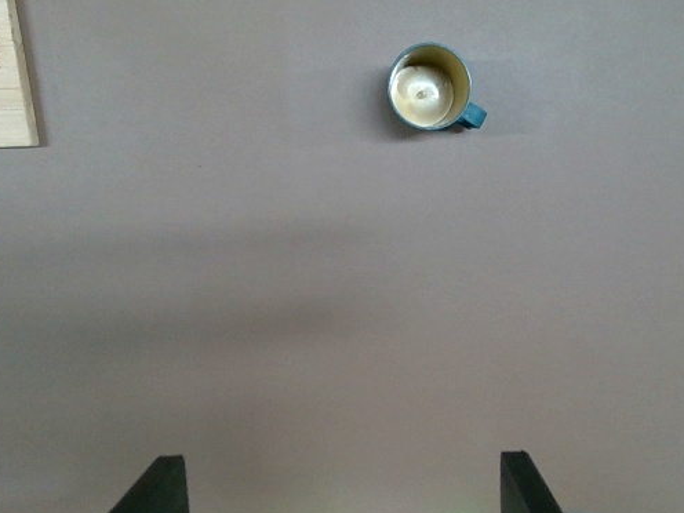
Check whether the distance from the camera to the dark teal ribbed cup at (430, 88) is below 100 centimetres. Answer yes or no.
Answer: Yes
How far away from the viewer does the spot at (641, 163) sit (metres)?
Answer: Approximately 0.600 metres.
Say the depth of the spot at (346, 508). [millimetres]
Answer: Looks like 723 millimetres.
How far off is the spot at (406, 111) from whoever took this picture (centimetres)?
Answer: About 60.8 centimetres.
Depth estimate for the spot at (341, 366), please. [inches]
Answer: 26.7 inches, roughly.
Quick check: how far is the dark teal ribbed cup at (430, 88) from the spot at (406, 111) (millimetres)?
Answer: Looks like 37 millimetres.
